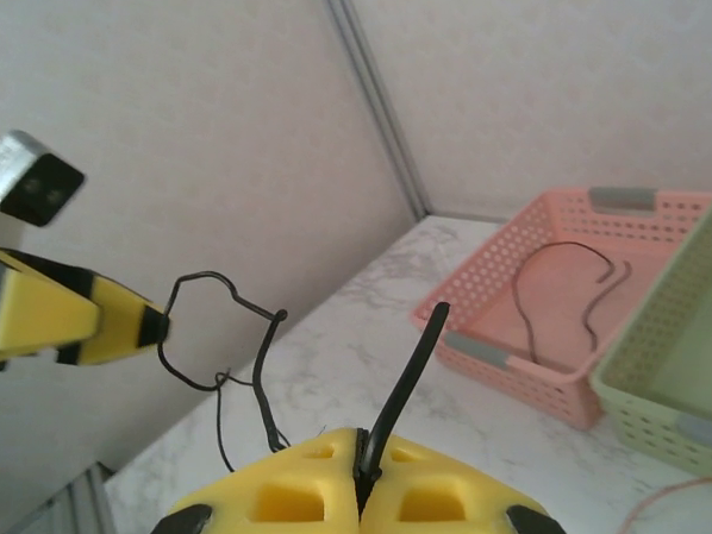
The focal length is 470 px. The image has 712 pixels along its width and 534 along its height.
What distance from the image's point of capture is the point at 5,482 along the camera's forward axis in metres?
0.642

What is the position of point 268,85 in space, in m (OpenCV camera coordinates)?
(-0.141, -0.294, 0.763)

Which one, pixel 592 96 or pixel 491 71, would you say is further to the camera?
pixel 491 71

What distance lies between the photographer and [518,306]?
22.94 inches

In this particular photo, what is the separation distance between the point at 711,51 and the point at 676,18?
0.046 metres

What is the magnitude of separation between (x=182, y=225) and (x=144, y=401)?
11.13 inches

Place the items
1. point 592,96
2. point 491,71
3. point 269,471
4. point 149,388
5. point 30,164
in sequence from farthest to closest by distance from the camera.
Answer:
1. point 149,388
2. point 491,71
3. point 592,96
4. point 30,164
5. point 269,471

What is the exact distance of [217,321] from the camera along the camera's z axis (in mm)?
777

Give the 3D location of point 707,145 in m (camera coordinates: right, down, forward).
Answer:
(0.383, -0.132, 0.507)

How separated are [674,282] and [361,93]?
61.6 cm

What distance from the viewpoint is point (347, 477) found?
0.071 meters

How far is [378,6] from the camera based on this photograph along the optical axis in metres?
0.742

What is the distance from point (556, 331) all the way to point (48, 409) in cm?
68.5

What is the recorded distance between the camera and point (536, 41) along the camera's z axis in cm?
58.0

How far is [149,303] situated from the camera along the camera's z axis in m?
0.305

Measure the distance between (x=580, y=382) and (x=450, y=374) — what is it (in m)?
0.190

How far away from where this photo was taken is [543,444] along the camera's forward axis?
427mm

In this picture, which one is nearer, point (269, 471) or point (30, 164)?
point (269, 471)

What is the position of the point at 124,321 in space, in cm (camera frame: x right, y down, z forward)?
(-14.6, 3.5, 29.5)

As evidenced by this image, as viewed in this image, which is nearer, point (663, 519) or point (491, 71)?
point (663, 519)

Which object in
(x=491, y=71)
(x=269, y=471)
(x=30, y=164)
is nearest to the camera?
(x=269, y=471)

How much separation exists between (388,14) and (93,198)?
1.695 feet

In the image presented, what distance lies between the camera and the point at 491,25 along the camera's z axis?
61.2 cm
